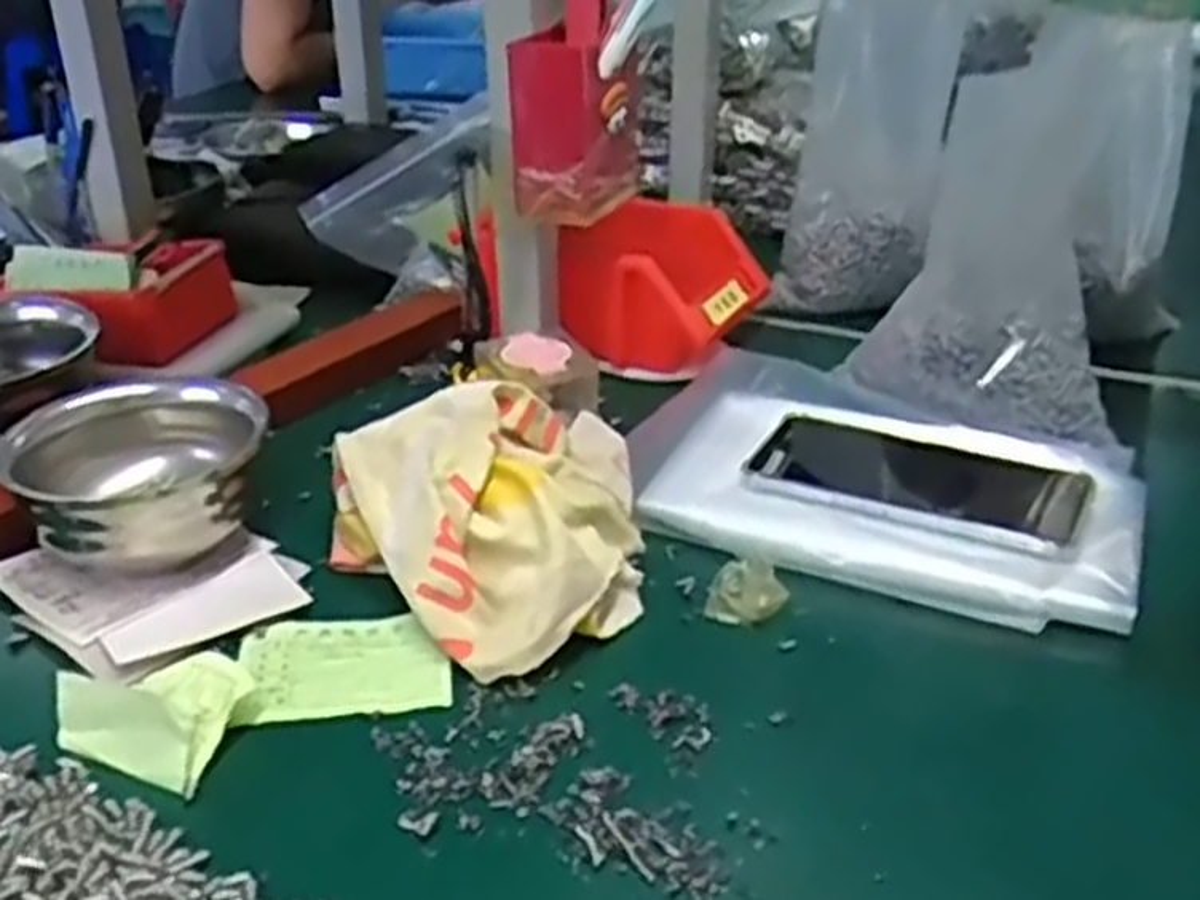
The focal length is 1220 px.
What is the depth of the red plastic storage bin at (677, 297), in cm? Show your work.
Opposite edges: (558, 285), (770, 285)
True span: about 14.2 cm
Span in the image = 770 - 558 = 212 px
Distance = focal length * true span / span in the image = 1220 * 14.2 / 212 = 81.7 cm
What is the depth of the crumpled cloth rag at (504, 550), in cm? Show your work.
Opposite edges: (332, 542), (643, 542)
True span: about 14.7 cm
Span in the image = 643 - 332 = 311 px
Distance = focal length * true span / span in the image = 1220 * 14.7 / 311 = 57.7 cm
